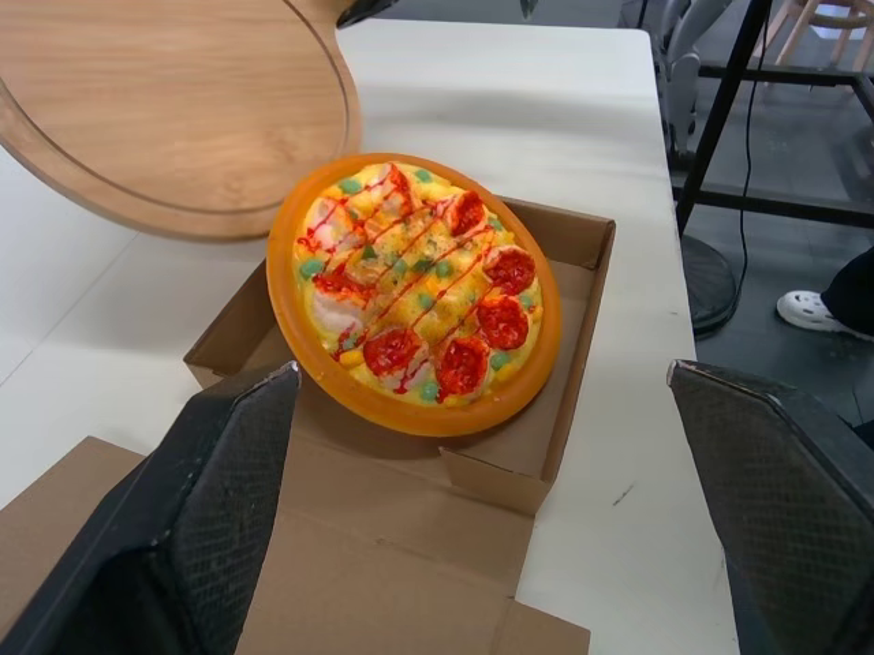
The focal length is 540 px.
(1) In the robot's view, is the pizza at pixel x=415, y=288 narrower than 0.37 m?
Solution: yes
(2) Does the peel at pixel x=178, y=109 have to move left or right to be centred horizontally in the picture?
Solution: right
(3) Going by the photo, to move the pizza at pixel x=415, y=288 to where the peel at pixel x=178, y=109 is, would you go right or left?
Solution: left
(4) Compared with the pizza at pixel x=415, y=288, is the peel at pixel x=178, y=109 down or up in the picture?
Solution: up
